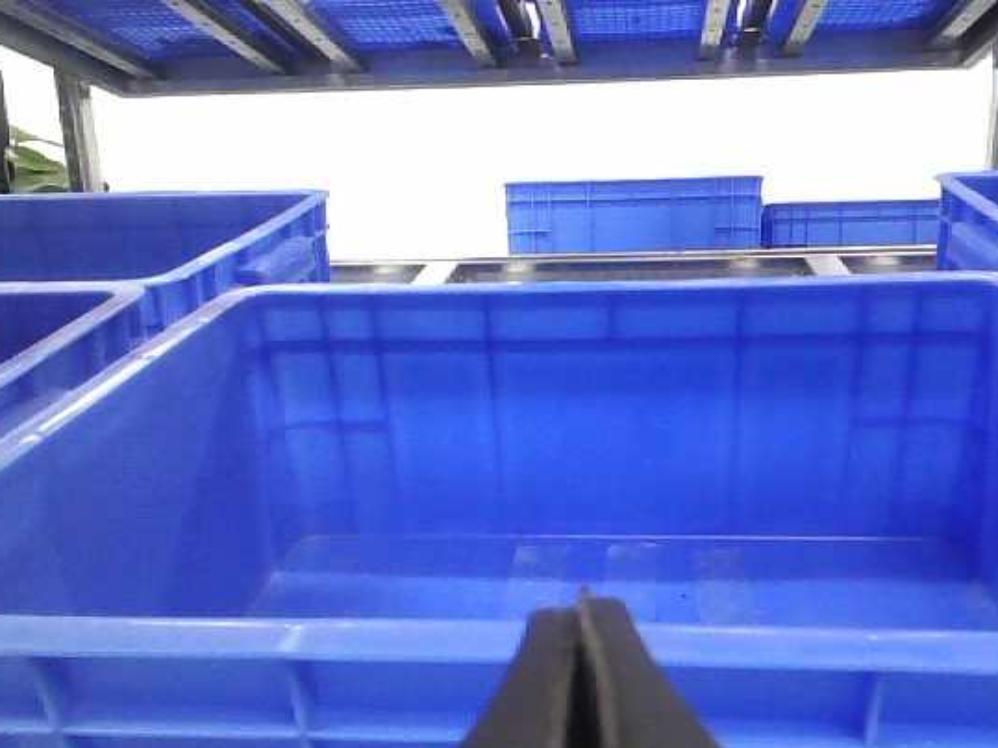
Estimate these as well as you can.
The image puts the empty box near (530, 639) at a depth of 10.1 centimeters.
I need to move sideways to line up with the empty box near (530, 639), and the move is 0.6 centimeters to the left.
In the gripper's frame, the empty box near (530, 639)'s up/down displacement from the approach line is 1.3 centimeters up.
